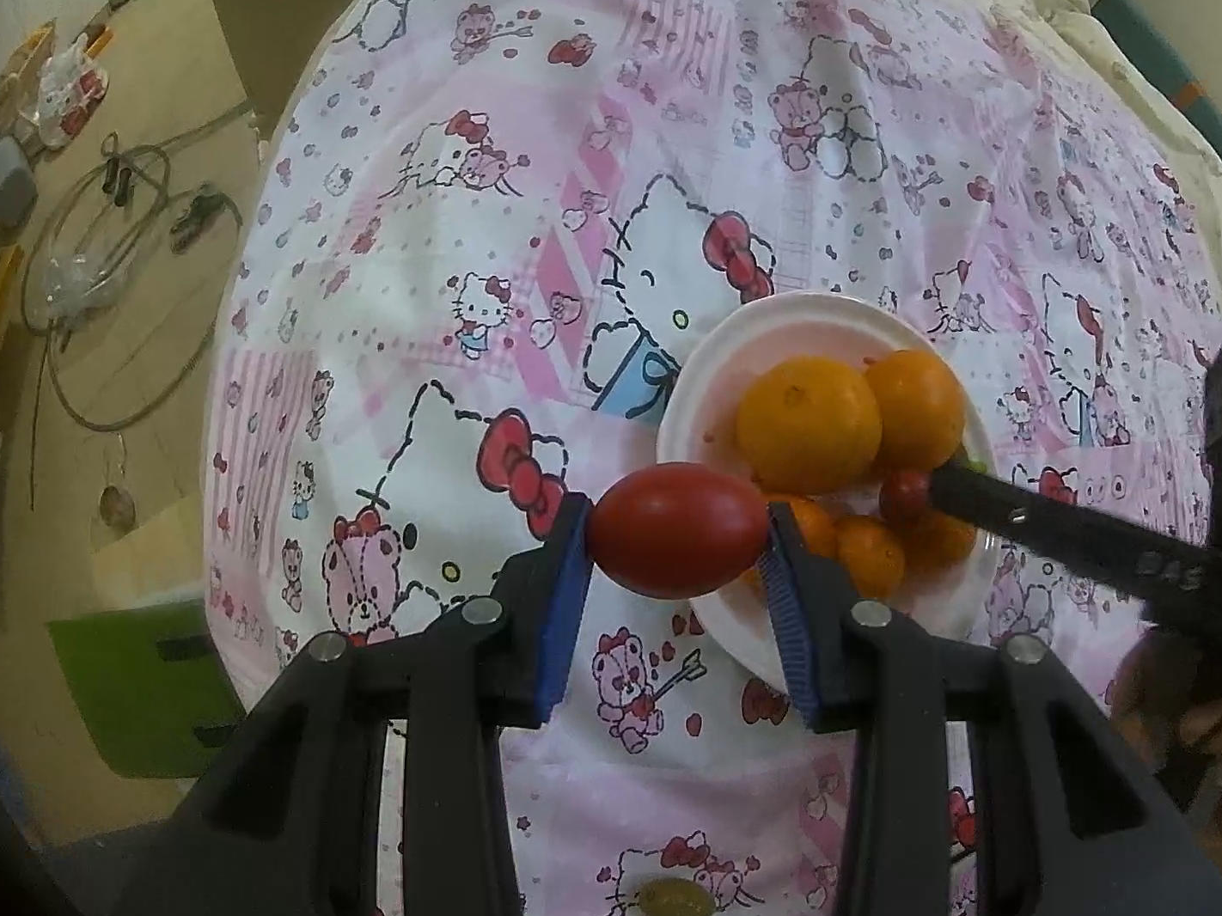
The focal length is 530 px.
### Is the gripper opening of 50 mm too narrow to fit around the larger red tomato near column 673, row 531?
No.

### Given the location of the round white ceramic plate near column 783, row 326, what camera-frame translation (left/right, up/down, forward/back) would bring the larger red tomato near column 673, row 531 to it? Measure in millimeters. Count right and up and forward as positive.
53, 56, 150

